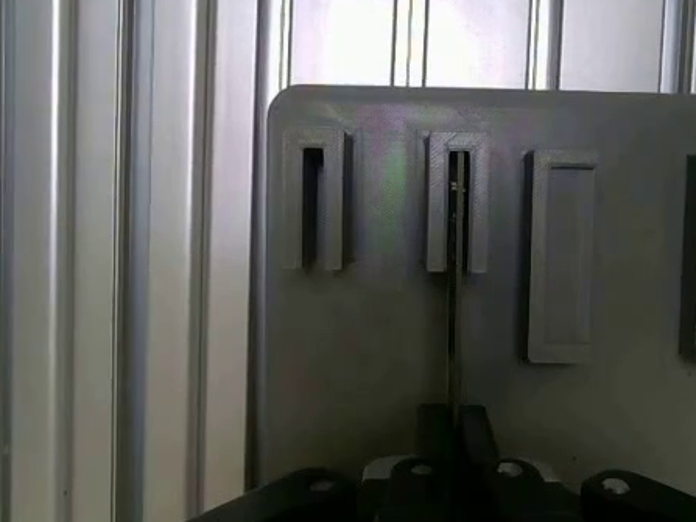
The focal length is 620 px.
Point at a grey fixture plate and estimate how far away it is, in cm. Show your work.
Pixel: (587, 370)
Opposite edges: (576, 480), (588, 92)
Span in pixels = √((588 − 576)² + (480 − 92)²) = 388 px
Physical span ≈ 11.2 cm
Depth = focal length × physical span ÷ span in pixels = 620 × 11.2 ÷ 388 = 17.9 cm
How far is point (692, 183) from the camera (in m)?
0.172
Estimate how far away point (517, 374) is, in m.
0.176
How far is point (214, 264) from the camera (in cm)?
18.0
